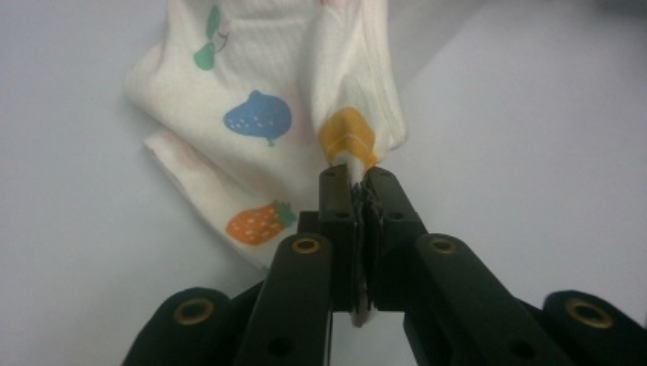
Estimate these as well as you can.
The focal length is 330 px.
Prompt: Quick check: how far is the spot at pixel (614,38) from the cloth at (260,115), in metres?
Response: 0.252m

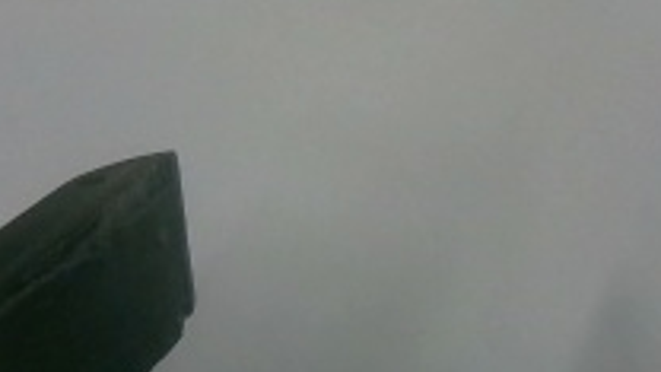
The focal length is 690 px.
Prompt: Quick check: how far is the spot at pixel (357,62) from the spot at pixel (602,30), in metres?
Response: 0.083m

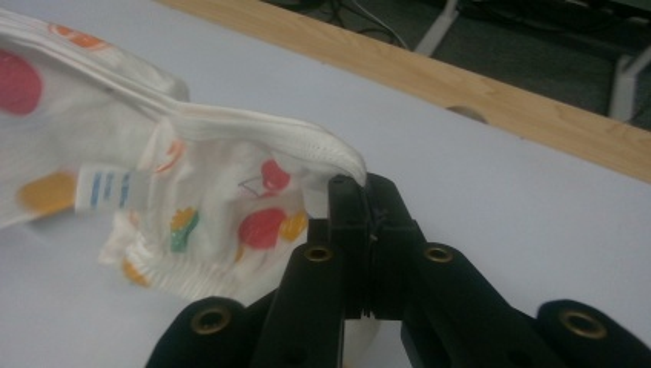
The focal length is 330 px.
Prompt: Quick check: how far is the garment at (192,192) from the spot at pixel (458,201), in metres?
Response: 0.190m

